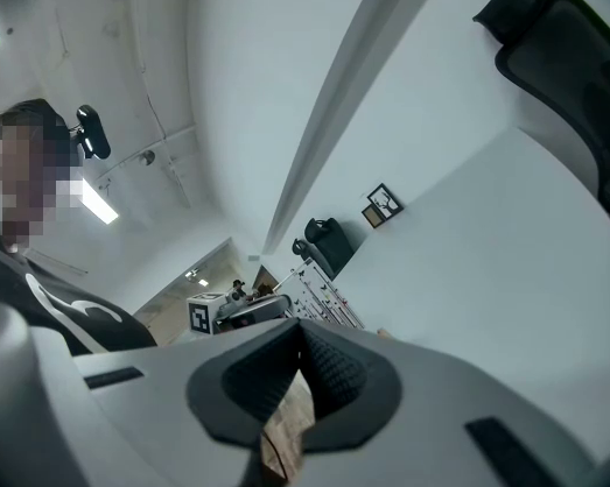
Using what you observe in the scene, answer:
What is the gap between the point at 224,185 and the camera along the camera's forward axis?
7.003 ft

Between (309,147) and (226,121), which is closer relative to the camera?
(309,147)

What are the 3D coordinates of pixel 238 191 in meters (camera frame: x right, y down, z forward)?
(-0.781, -0.604, 1.949)

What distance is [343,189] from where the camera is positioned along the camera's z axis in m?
1.143

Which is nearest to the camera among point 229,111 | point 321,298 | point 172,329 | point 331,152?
point 321,298

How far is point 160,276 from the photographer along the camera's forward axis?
2.407 meters

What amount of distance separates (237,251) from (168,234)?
4.301 ft

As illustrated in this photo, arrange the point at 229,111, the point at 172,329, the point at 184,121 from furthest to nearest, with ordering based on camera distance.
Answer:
the point at 172,329 > the point at 184,121 > the point at 229,111

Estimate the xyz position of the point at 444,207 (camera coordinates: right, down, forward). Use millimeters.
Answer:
(455, -112, 476)

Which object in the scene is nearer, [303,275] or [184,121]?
[303,275]

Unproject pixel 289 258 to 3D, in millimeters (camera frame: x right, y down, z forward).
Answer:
(-222, 214, 2561)

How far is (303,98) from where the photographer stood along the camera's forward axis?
0.727 meters

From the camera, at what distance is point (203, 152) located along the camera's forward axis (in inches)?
77.16

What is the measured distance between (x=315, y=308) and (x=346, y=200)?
1.044 meters

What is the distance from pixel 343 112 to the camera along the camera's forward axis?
2.567ft

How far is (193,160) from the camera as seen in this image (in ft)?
6.971

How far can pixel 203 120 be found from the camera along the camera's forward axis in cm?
148.2

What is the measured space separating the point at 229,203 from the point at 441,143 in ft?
8.251

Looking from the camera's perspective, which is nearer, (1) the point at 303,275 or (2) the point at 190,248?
(1) the point at 303,275

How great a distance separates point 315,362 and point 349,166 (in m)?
1.089

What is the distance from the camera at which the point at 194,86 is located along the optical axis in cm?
120.0

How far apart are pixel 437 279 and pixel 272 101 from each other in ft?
3.804

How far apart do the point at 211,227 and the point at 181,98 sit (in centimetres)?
210.7
